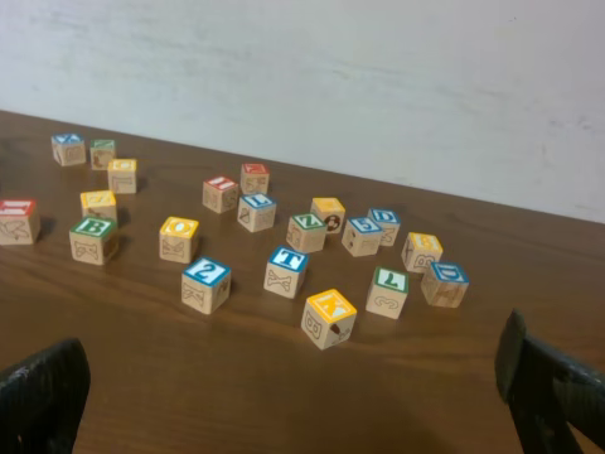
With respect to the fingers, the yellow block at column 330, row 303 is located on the right.
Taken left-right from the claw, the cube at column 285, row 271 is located 4 millimeters left.
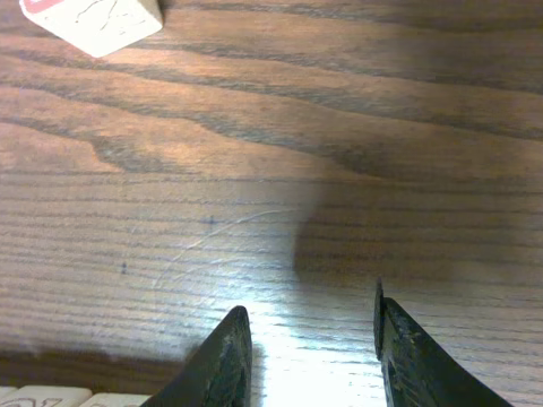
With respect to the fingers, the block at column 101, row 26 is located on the left.
